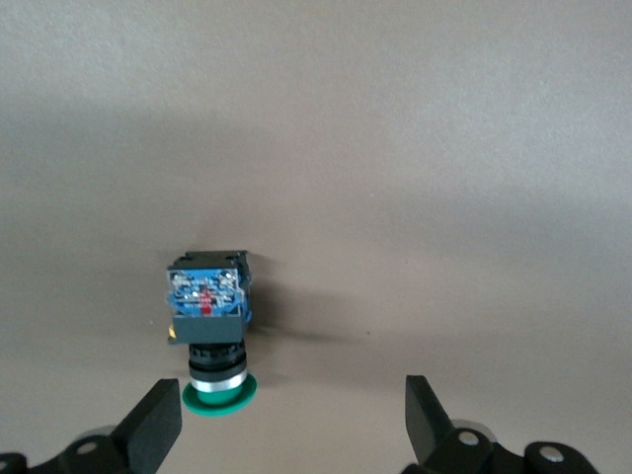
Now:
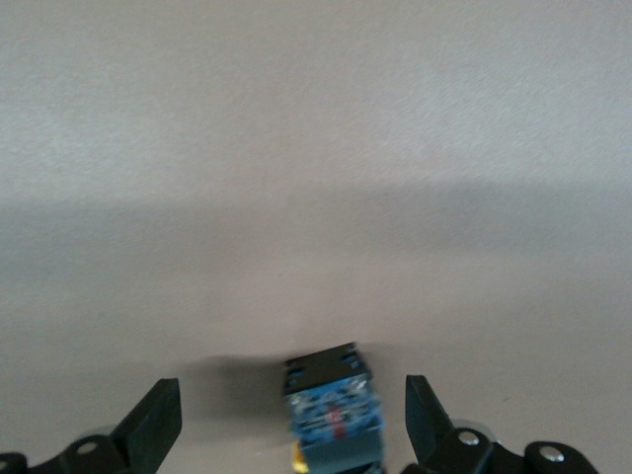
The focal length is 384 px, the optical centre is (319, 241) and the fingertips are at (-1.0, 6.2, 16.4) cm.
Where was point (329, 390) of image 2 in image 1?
[204, 275]
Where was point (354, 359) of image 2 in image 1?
[235, 259]
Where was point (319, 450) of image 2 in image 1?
[187, 321]
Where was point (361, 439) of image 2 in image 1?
[224, 322]
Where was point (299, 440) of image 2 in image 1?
[173, 310]
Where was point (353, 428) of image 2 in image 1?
[218, 310]
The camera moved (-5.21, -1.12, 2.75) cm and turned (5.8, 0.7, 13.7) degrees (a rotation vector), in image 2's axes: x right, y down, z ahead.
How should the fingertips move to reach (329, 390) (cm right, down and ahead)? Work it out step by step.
Match in image 1: (204, 275)
Lens distortion: small
With the camera's turn undone = (204, 275) rotated by (-5.8, -0.7, -13.7) degrees = (213, 342)
Parallax in x = 213 - 329 = -116 px
Pixels from centre = 213 - 319 = -106 px
Depth = (focal length * move right - pixels from centre * move ahead) / parallax = (384 * (-5.21) - (-106) * 2.75) / (-116) = (-2000.64 - (-291.5)) / (-116) = -1709.14 / (-116) = 14.7 cm
Right of the camera = (x - centre x) * depth / focal length = (329 - 319) * 14.7 / 384 = 0.4 cm
Down from the camera = (y - centre y) * depth / focal length = (390 - 241) * 14.7 / 384 = 5.7 cm
From the fingertips = (right, down, depth) - fingertips = (0.4, 5.7, 14.7) - (-1.0, 6.2, 16.4) = (1.4, -0.5, -1.7) cm
Would the fingertips close on that exact spot? yes
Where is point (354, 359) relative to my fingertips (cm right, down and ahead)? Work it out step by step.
Match in image 1: (235, 259)
Lens distortion: small
With the camera's turn undone = (235, 259) rotated by (-5.8, -0.7, -13.7) degrees = (240, 318)
Parallax in x = 240 - 354 = -114 px
Pixels from centre = 240 - 319 = -79 px
Depth = (focal length * move right - pixels from centre * move ahead) / parallax = (384 * (-5.21) - (-79) * 2.75) / (-114) = (-2000.64 - (-217.25)) / (-114) = -1783.39 / (-114) = 15.6 cm
Right of the camera = (x - centre x) * depth / focal length = (354 - 319) * 15.6 / 384 = 1.4 cm
Down from the camera = (y - centre y) * depth / focal length = (359 - 241) * 15.6 / 384 = 4.8 cm
From the fingertips = (right, down, depth) - fingertips = (1.4, 4.8, 15.6) - (-1.0, 6.2, 16.4) = (2.4, -1.4, -0.8) cm
Would the fingertips close on that exact spot? maybe
